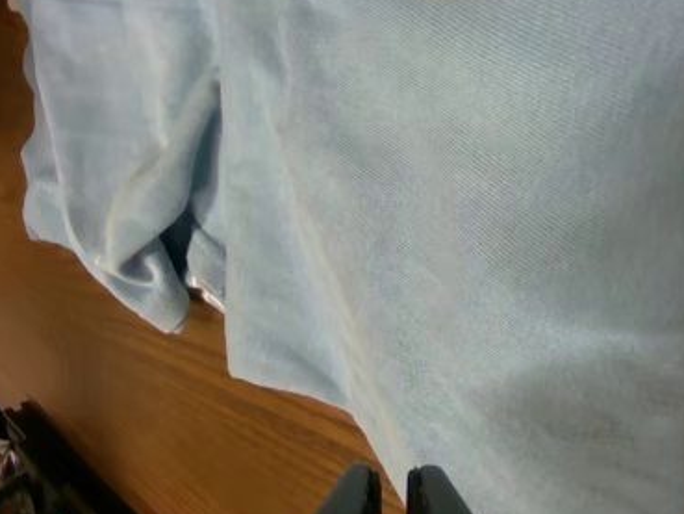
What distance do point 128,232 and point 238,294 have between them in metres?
0.06

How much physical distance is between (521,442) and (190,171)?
0.483 feet

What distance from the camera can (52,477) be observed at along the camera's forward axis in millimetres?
449

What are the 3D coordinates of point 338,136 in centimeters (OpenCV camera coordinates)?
(-0.1, -3.0, 15.0)

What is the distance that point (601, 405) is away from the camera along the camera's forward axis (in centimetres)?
11.8

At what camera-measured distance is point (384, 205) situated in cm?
14.4

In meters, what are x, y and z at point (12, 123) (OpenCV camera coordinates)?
(-0.203, -0.083, 0.391)

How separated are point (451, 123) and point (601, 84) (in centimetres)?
3.2

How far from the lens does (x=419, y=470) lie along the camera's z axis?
87 mm

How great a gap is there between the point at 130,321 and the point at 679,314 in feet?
0.98

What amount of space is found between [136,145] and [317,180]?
0.11 metres

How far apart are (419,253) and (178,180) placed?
0.368 feet

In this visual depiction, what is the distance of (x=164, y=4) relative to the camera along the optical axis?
21.1 centimetres

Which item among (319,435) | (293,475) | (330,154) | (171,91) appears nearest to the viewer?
(330,154)

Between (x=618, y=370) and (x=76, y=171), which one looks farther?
(x=76, y=171)

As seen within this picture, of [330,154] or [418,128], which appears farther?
[330,154]

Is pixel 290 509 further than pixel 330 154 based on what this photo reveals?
Yes

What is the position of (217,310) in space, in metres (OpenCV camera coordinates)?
(-0.055, 0.024, 0.273)

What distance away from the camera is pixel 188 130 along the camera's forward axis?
212mm

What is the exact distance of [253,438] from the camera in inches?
11.07

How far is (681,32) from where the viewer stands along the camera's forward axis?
9.4cm

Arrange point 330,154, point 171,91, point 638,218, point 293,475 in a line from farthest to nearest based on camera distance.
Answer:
1. point 293,475
2. point 171,91
3. point 330,154
4. point 638,218

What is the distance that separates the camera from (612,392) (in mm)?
116
